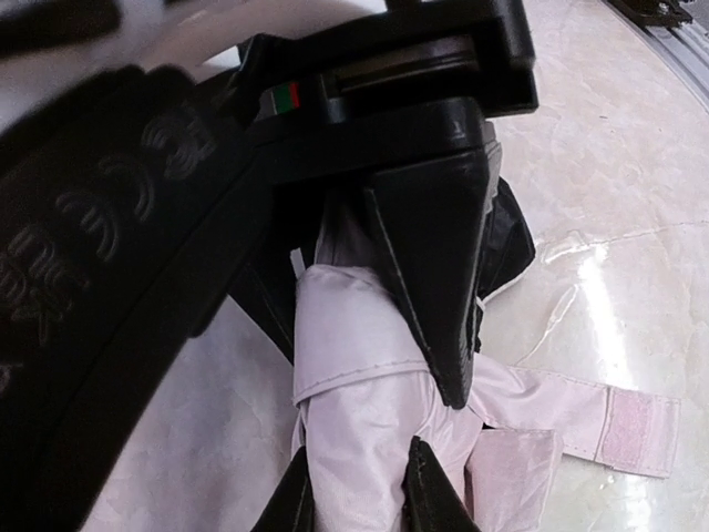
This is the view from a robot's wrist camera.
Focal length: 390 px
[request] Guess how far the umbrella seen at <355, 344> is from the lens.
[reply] I'd say 8.6 centimeters.
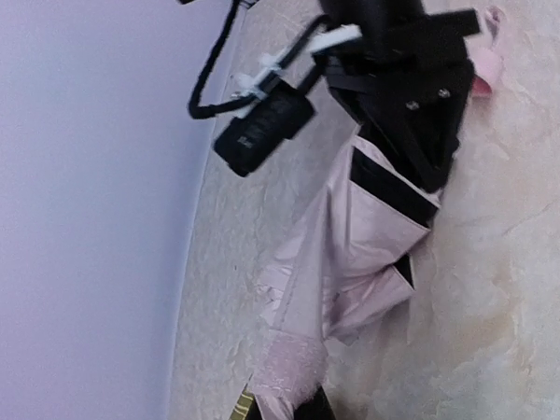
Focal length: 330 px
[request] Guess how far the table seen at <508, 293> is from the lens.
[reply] I'd say 16.3 centimeters.
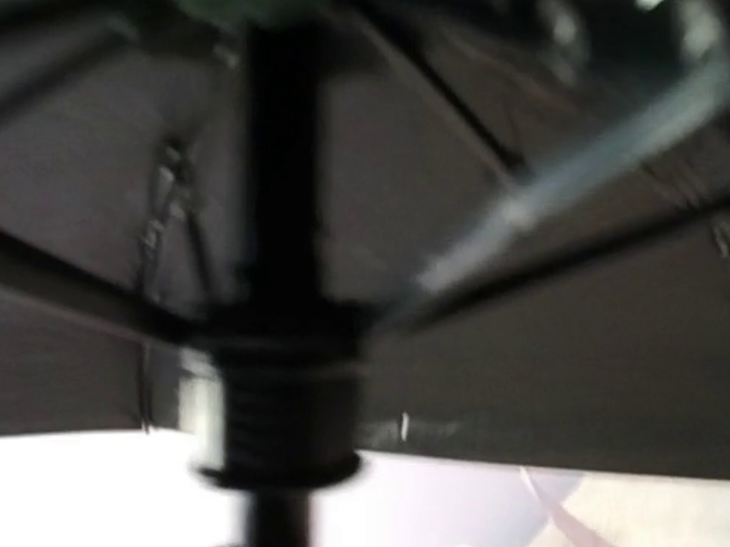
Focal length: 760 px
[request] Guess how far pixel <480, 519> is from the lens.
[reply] I'd say 81.7 centimeters.
